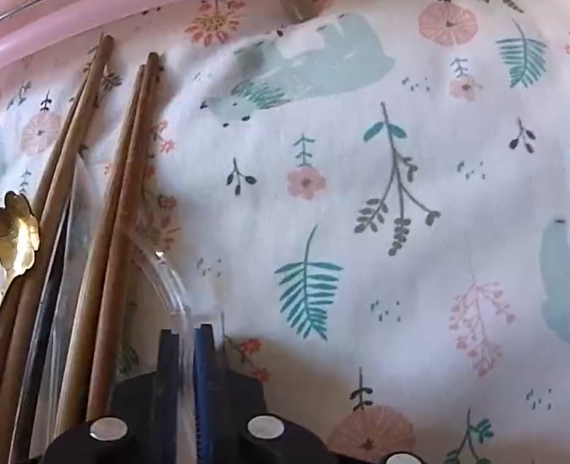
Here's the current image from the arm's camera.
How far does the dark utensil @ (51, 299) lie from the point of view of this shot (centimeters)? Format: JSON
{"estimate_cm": 13.7}

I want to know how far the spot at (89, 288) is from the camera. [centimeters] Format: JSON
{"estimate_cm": 12.8}

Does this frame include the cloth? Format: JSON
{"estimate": true}

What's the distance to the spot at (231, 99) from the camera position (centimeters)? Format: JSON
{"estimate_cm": 15.0}

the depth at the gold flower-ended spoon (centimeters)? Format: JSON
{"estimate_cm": 13.4}

